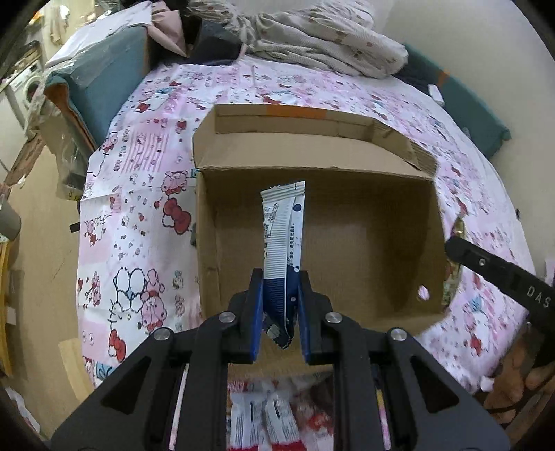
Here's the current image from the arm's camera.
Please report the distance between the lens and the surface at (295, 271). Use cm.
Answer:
Around 10.7 centimetres.
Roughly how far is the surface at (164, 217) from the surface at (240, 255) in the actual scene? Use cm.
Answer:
Around 13.4 centimetres.
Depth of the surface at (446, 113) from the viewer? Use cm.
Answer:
Around 73.2 centimetres.
